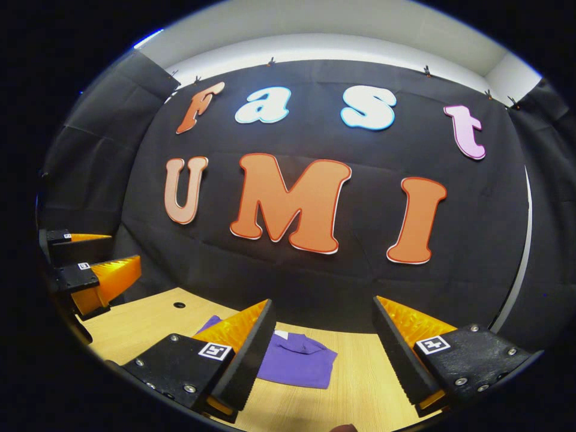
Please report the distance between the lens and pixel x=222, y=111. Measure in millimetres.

roughly 651 millimetres

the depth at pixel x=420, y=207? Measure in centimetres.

roughly 47.0 centimetres

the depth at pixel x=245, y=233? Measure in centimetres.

roughly 60.5 centimetres

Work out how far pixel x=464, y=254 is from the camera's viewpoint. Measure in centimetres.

roughly 43.4 centimetres

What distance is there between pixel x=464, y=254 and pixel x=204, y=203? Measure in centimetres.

roughly 94.0 centimetres

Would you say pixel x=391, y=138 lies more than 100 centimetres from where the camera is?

no

